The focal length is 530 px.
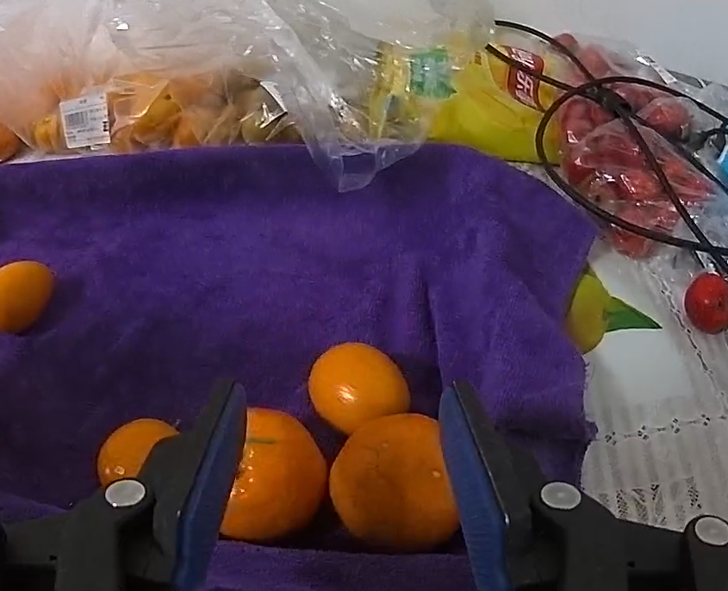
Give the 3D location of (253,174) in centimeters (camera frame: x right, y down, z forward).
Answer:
(-5.9, -6.4, 27.3)

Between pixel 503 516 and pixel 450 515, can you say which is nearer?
pixel 503 516

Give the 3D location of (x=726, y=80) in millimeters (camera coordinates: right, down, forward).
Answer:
(338, -190, 375)

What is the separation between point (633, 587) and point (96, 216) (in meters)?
0.31

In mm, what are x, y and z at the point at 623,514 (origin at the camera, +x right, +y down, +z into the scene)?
(94, 81, 164)

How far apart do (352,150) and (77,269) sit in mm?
162

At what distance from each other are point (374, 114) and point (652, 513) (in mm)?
242

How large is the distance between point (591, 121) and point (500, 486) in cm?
26.2

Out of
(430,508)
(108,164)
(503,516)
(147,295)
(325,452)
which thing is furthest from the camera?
(108,164)

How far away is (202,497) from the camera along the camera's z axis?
0.08 metres

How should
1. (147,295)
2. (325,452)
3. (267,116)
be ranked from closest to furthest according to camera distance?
(325,452) < (147,295) < (267,116)

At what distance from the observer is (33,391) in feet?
0.67

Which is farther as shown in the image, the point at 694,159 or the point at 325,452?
the point at 694,159

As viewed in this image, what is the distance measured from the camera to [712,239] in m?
0.23

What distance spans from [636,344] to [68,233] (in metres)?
0.31

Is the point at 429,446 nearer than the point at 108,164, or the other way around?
the point at 429,446

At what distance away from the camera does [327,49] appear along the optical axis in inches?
11.33

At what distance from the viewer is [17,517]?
13.2 centimetres

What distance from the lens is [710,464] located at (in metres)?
0.17

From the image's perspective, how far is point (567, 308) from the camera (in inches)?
8.90

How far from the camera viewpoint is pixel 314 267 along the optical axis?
9.96 inches

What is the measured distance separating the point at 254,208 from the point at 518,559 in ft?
0.79

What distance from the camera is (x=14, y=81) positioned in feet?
0.90
